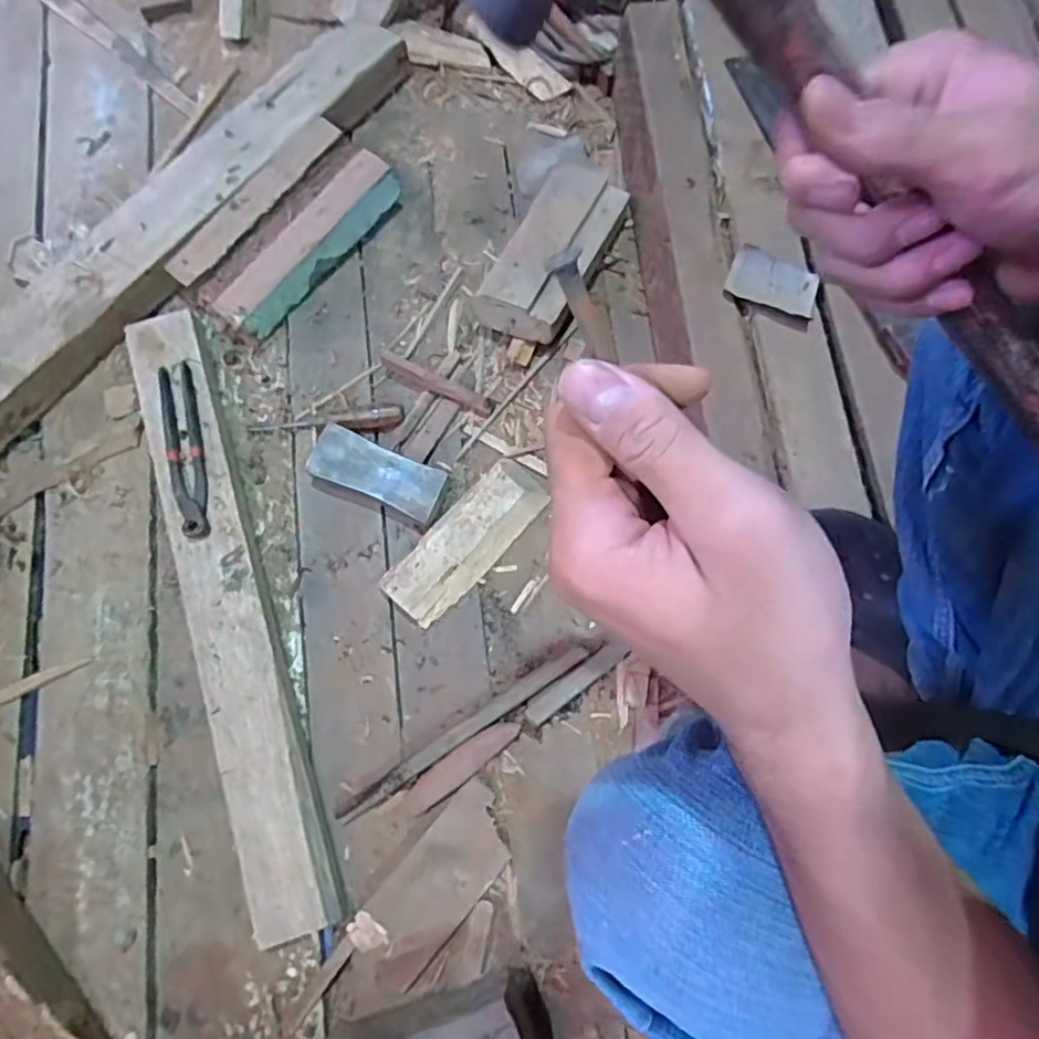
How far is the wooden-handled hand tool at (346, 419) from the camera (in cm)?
79.8
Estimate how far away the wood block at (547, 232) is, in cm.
81.3
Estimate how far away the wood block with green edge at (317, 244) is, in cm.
84.0
